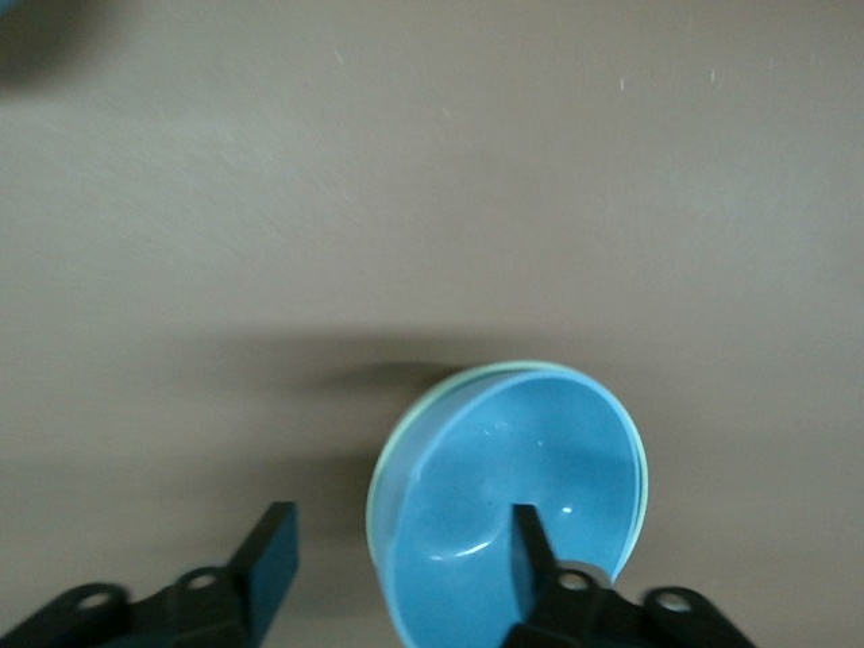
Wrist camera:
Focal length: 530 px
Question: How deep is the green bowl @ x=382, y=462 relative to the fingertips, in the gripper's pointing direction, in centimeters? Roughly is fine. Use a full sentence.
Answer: The axial distance from the jaws to the green bowl @ x=382, y=462 is 9 cm.

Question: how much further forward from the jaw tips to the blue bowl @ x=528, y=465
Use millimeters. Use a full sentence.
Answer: In the gripper's forward direction, the gap from the tips to the blue bowl @ x=528, y=465 measures 102 mm.

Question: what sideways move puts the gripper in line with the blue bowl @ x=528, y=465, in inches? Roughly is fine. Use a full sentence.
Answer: I need to move sideways to line up with the blue bowl @ x=528, y=465, and the move is 2 in to the right.

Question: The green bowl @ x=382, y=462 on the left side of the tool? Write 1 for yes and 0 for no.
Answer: 1

